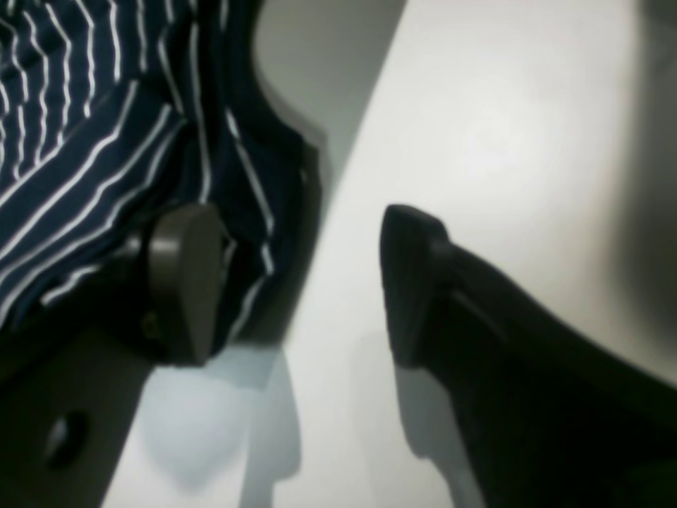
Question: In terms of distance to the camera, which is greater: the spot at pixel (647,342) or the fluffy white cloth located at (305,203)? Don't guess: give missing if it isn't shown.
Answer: missing

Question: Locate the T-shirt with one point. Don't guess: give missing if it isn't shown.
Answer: (20,156)

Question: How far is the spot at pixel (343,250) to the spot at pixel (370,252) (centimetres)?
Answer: 1.2 cm

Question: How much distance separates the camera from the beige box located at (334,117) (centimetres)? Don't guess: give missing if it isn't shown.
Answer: missing

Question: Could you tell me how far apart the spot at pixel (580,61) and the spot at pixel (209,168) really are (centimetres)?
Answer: 17.0 cm

